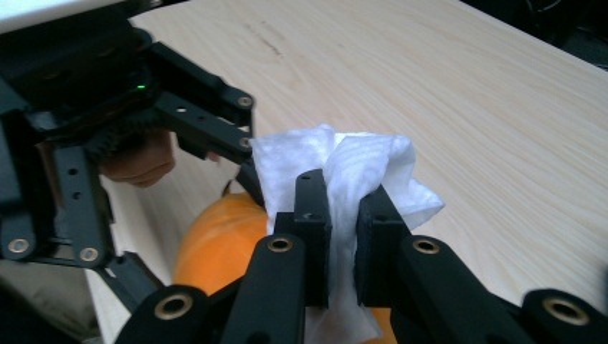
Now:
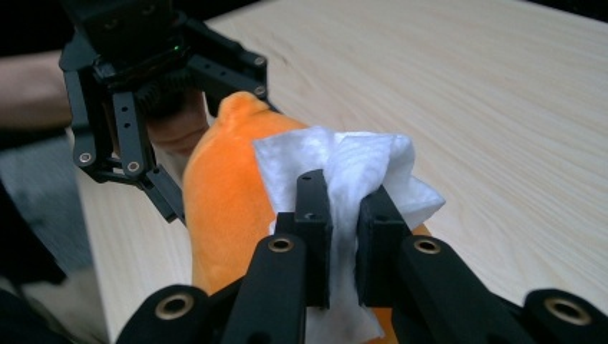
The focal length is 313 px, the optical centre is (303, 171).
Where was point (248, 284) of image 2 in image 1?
on the gripper
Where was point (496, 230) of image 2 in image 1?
[464, 234]
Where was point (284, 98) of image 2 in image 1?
[274, 90]
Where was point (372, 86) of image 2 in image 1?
[360, 88]
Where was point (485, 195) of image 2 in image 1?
[457, 202]
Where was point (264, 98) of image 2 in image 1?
moved
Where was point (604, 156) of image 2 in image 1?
[555, 175]
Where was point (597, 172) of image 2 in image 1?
[549, 188]
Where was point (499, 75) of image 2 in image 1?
[475, 90]
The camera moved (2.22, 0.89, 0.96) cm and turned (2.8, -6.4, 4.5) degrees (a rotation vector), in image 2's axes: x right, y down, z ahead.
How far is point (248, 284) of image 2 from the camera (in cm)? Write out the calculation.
Same point in image 1: it moves with the camera, so can't triangulate
Depth: about 5.7 cm
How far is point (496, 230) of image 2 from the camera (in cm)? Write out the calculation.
Same point in image 1: (464, 234)
Lens distortion: small
With the camera's turn undone = (464, 234) rotated by (-2.8, 6.4, -4.5) degrees = (519, 240)
Disparity in x = 519 - 496 = 23 px
Pixels from centre = 519 - 303 = 216 px
Depth = (focal length * move right - pixels from centre * move ahead) / disparity = (313 * 2.22 - 216 * 0.96) / 23 = (694.86 - 207.36) / 23 = 487.5 / 23 = 21.2 cm
